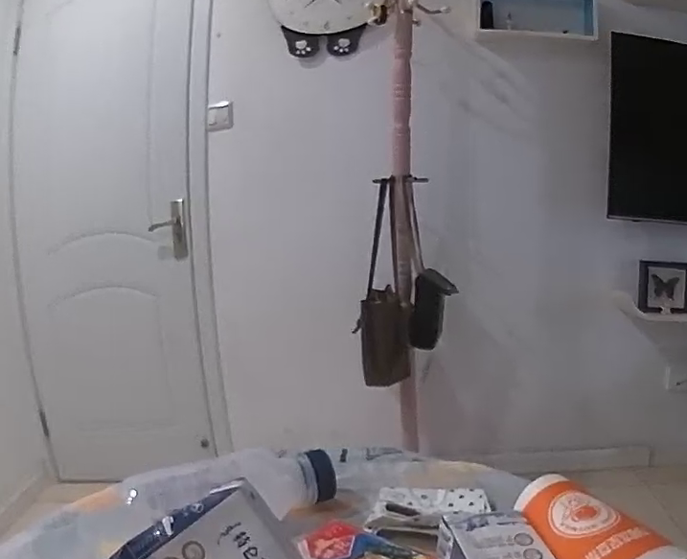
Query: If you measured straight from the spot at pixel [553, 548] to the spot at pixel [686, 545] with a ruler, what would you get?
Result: 1.47 metres
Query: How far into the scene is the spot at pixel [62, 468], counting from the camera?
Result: 2.20 metres
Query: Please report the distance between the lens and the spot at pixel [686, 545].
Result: 1.35 metres
